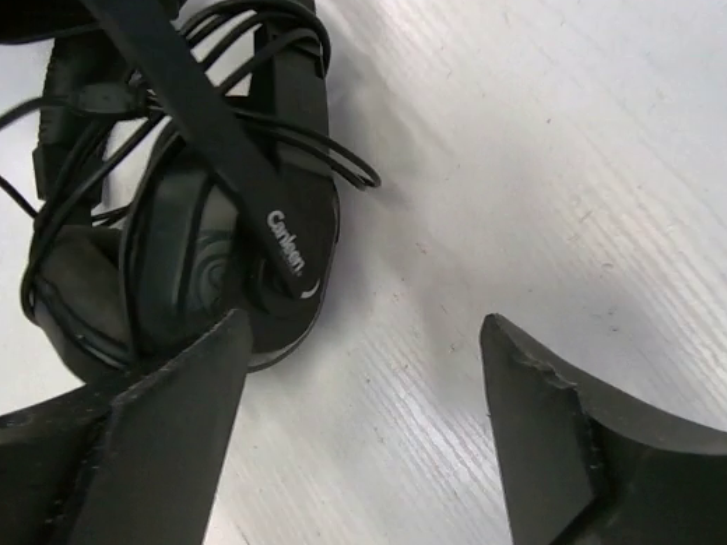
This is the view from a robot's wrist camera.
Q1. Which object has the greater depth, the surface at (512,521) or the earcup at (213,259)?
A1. The earcup at (213,259).

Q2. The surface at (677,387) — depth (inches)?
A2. 7.0 in.

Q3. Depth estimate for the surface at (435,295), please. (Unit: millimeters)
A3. 213 mm.

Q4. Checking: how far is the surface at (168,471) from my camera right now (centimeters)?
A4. 9.8 cm.

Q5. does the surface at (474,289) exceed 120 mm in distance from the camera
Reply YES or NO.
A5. YES.

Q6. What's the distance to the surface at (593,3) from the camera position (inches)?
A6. 7.6 in.

